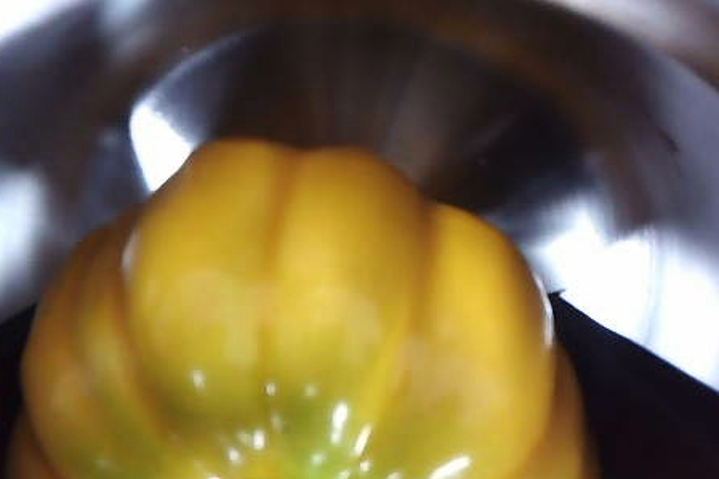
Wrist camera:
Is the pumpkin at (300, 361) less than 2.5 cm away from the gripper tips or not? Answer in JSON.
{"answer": false}

